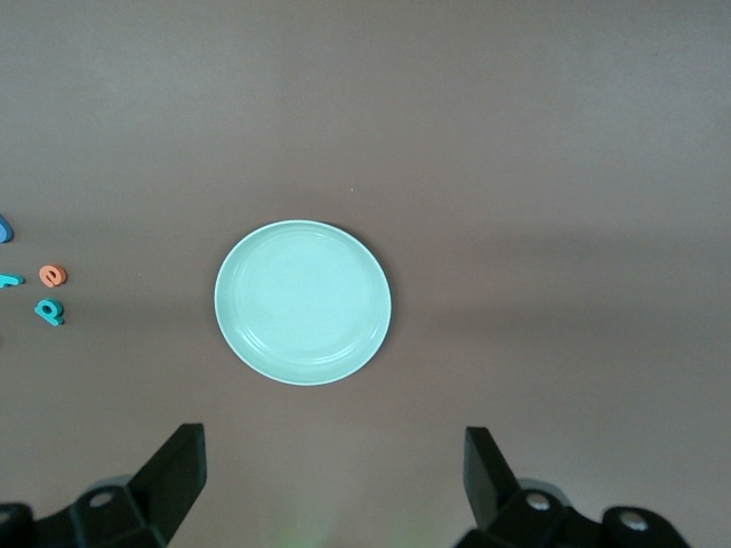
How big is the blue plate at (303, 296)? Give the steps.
Actual span ≈ 20.0 cm
Opposite edges: (215, 302), (390, 302)
Span in pixels = 390 - 215 = 175 px
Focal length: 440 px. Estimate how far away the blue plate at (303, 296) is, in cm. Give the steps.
Distance from the camera = focal length × actual span / span in pixels = 440 × 20.0 / 175 = 50.3 cm
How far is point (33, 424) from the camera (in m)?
0.584
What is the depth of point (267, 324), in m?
0.526
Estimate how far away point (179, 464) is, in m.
0.129
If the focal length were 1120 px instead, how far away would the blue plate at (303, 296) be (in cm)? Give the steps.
Distance from the camera = focal length × actual span / span in pixels = 1120 × 20.0 / 175 = 128.0 cm
